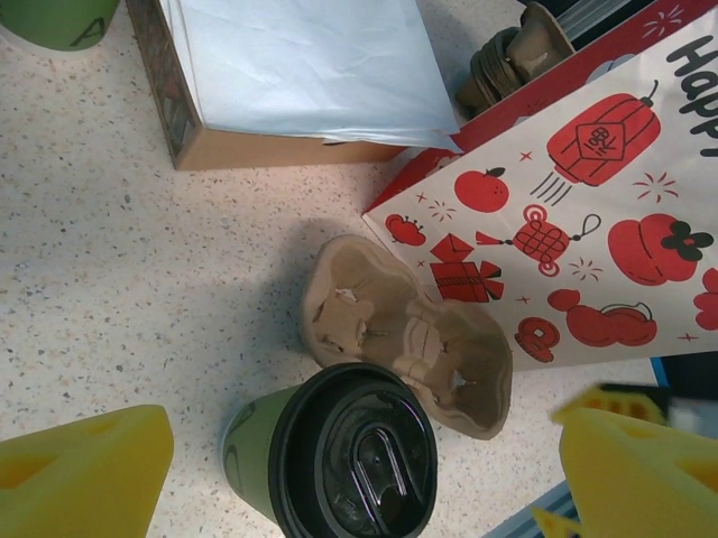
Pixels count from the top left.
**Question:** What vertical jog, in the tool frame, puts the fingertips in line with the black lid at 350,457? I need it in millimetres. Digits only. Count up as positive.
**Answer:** -83

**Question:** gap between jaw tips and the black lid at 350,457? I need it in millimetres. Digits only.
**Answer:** 103

